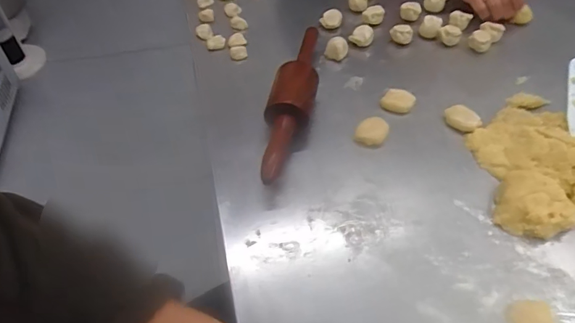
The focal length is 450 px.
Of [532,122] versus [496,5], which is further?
[496,5]

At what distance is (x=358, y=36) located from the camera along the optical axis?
2.348ft

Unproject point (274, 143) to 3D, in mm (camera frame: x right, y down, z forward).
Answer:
(-16, -22, 544)

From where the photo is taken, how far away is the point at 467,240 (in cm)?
50.1

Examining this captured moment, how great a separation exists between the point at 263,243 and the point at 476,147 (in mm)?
303

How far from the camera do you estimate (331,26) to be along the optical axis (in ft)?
2.465

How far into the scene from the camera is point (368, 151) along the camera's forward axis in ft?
1.924

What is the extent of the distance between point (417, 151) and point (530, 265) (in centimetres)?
18.7

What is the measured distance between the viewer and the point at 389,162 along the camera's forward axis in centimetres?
57.5

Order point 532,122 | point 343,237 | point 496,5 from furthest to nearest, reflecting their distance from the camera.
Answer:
point 496,5
point 532,122
point 343,237

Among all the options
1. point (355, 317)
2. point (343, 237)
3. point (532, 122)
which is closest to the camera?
point (355, 317)

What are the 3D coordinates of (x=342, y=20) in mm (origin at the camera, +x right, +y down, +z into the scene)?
(93, -242, 769)

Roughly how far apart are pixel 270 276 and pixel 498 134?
1.137ft

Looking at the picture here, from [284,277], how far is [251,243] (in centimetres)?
5.3

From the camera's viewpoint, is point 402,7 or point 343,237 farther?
point 402,7

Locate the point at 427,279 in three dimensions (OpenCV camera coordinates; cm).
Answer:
(14.7, 12.4, 47.3)

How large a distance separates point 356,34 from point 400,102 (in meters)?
0.154

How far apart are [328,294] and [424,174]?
0.199 metres

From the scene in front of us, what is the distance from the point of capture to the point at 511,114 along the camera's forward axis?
2.003 ft

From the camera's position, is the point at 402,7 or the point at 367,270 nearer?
the point at 367,270

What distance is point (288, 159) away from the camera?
1.846 feet

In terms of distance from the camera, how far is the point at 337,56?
69.5 cm

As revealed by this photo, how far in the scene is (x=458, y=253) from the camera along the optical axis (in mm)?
490
